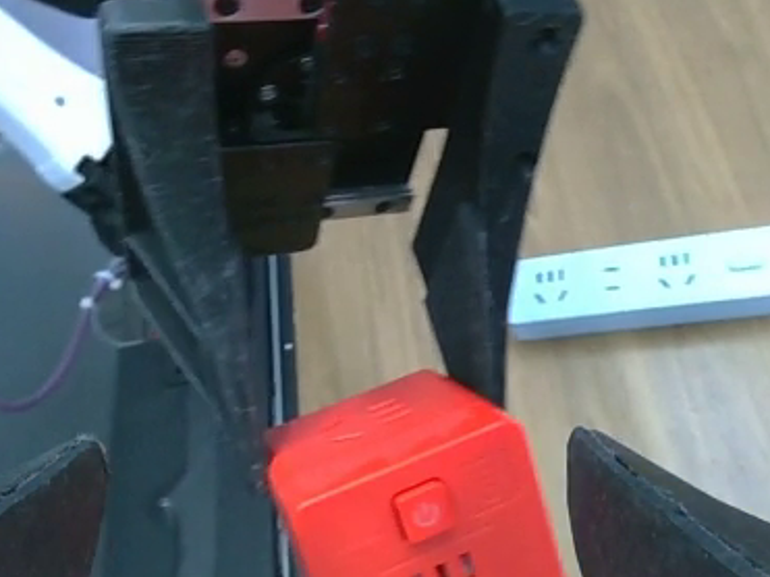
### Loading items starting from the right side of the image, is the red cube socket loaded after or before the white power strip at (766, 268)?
after

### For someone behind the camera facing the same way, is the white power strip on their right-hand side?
yes

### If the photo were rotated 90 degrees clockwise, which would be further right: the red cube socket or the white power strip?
the white power strip

